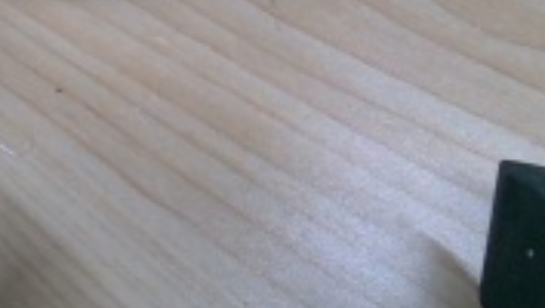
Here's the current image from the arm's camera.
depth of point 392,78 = 12.7 cm
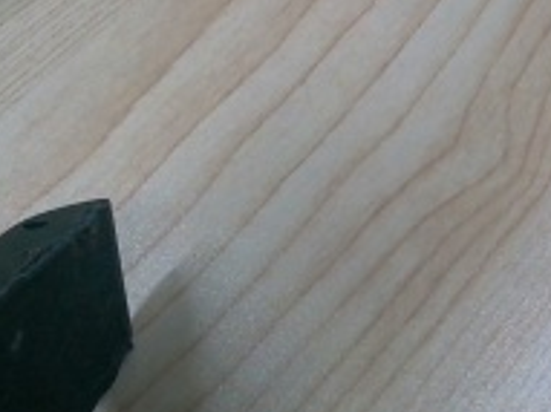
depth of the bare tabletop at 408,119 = 11.3 cm
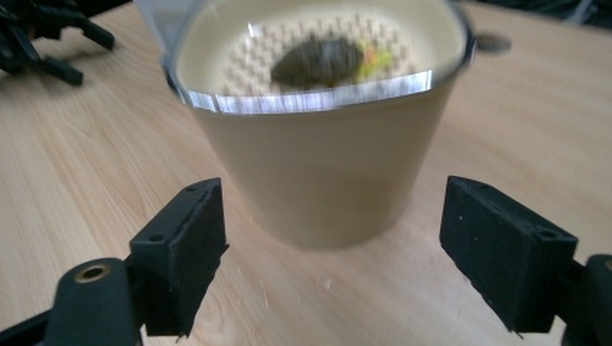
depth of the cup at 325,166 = 15.1 cm
